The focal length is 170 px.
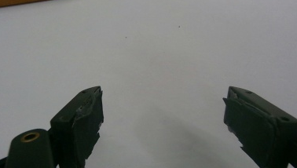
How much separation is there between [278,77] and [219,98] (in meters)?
0.07

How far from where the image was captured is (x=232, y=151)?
4.84 inches

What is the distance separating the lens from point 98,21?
0.666 ft

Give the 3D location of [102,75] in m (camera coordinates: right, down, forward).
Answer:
(-0.043, -0.008, 0.160)

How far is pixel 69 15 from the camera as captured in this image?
0.21 meters

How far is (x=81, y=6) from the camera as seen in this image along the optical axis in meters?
0.22

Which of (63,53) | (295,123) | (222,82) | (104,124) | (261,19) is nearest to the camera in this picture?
(295,123)

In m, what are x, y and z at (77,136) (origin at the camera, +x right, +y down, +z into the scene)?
(-0.028, 0.021, 0.068)

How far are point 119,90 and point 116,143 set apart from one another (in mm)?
45

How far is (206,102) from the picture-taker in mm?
144

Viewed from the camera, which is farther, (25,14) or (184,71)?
(25,14)

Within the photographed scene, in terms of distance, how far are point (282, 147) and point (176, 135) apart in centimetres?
7.3

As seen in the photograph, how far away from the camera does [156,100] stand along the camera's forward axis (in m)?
0.14

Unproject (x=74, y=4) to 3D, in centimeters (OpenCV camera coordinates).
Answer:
(-9.6, -10.3, 22.2)

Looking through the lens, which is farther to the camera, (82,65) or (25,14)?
(25,14)

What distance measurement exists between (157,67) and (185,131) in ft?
0.21

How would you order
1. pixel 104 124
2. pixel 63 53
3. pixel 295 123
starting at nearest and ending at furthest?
pixel 295 123, pixel 104 124, pixel 63 53

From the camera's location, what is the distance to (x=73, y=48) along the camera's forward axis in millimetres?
179

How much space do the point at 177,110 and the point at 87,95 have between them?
0.08m

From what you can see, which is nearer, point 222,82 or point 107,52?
point 222,82

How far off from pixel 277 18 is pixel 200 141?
0.18 meters

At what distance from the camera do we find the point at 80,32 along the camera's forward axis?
0.633ft

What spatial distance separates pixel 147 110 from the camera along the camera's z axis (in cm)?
14.0
